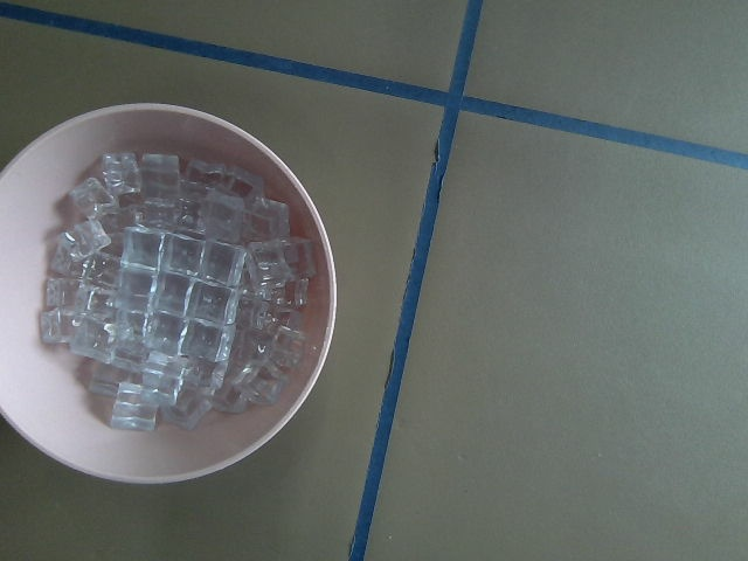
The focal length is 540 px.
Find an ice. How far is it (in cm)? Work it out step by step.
Pixel: (95, 201)
Edges: (79, 185), (106, 213)
Size in the image = √((106 - 79)² + (213 - 185)²) = 39 px
Real size ≈ 2.3 cm
Depth = focal length × real size / size in the image = 540 × 2.3 / 39 = 31.8 cm
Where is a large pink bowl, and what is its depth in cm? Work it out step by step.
Pixel: (44, 402)
Edges: (168, 105), (168, 480)
Size in the image = 480 - 105 = 375 px
Real size ≈ 20.0 cm
Depth = focal length × real size / size in the image = 540 × 20.0 / 375 = 28.8 cm
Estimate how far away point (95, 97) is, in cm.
38.0
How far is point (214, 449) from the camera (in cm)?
31.2
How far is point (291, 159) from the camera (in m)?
0.379
